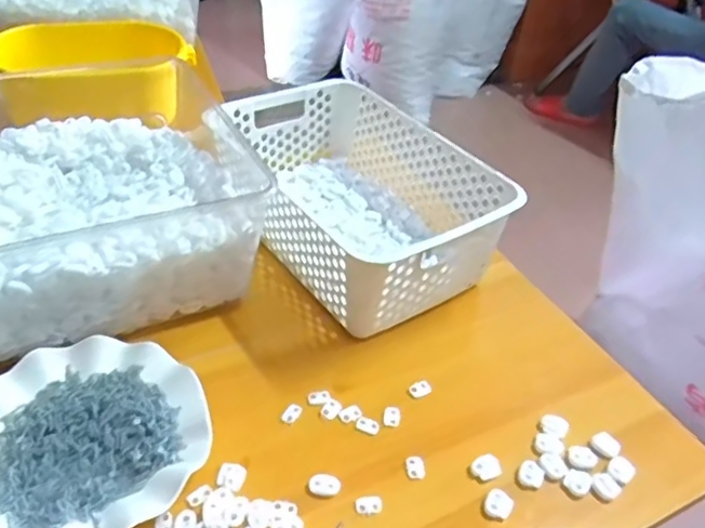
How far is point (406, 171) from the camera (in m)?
0.642
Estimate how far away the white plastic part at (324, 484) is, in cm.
49.1
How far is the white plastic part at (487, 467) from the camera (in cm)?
51.5
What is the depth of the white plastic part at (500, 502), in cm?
48.9
